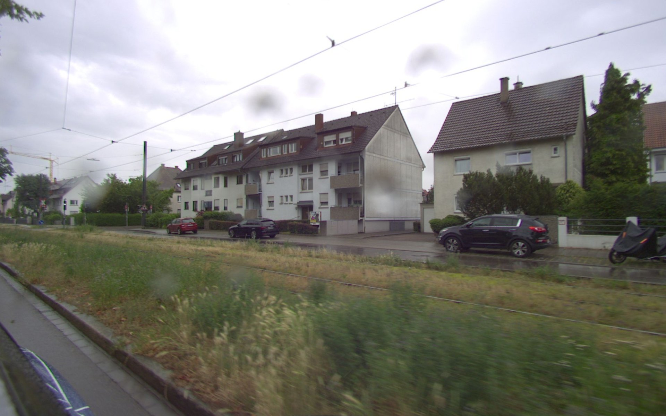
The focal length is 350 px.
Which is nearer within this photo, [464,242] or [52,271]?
[52,271]

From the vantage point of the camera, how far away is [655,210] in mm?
14426

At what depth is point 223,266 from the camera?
11.7 metres

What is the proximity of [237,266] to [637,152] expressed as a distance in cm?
2614

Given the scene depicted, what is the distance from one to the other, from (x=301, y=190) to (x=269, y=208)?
5158mm

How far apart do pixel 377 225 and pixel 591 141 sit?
16.8 meters

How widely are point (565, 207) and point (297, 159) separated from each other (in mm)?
23357

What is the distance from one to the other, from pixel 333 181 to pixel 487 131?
512 inches

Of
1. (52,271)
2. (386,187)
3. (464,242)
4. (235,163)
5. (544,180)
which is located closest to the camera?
(52,271)

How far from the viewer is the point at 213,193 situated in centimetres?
4352

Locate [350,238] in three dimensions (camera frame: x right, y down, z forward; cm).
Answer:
(174, 237, 2682)

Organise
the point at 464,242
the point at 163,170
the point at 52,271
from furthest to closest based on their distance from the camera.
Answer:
1. the point at 163,170
2. the point at 464,242
3. the point at 52,271

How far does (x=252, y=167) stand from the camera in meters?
39.4

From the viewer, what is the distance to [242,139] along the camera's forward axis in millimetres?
46709

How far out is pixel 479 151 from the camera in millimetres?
23503

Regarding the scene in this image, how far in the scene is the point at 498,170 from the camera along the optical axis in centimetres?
1890

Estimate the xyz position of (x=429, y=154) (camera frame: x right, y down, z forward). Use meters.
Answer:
(7.45, -3.69, 25.26)

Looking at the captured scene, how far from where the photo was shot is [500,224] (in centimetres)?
1429

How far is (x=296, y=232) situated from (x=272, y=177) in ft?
39.1

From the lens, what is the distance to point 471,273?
32.0ft

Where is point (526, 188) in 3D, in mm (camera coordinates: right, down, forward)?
(9752, -900, 16991)

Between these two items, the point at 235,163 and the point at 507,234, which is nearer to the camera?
the point at 507,234

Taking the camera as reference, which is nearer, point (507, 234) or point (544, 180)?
point (507, 234)
